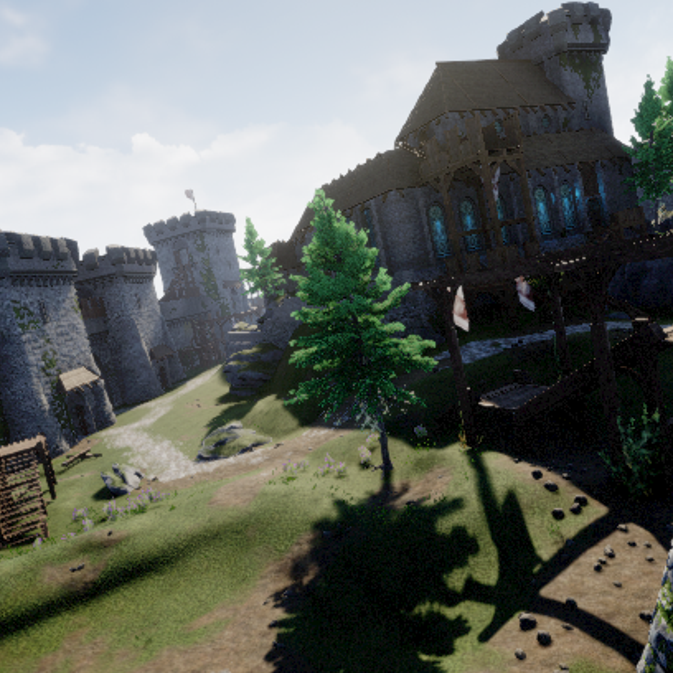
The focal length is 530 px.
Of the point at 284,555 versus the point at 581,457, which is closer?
the point at 284,555

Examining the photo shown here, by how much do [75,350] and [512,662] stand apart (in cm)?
4378

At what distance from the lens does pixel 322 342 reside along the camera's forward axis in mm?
18530

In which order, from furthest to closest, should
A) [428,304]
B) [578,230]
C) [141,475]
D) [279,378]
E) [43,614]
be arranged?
[578,230] → [279,378] → [428,304] → [141,475] → [43,614]

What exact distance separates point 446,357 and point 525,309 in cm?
1007

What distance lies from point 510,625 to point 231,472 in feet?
59.8

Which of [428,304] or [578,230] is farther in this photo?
[578,230]

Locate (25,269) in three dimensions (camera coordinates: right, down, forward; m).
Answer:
(-23.90, -5.14, 39.30)

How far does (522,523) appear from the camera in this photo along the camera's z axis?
49.0 feet

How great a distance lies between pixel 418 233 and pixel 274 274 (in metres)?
19.3

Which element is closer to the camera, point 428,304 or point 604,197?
point 428,304

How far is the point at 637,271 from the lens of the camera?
46156 millimetres

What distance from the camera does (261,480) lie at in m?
22.0

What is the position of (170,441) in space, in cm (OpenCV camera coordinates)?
(-1174, 735, 3670)

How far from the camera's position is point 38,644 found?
49.6 feet

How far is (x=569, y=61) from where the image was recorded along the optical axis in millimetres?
50403

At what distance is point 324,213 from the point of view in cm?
1986

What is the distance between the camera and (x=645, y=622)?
34.8ft

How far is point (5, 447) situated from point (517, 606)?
2812 cm

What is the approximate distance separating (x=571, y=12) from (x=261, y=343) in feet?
138

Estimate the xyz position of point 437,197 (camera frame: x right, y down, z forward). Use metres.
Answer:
(7.40, -10.31, 39.28)

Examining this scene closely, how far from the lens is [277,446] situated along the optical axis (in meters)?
29.7

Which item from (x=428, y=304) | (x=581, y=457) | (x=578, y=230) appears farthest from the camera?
(x=578, y=230)
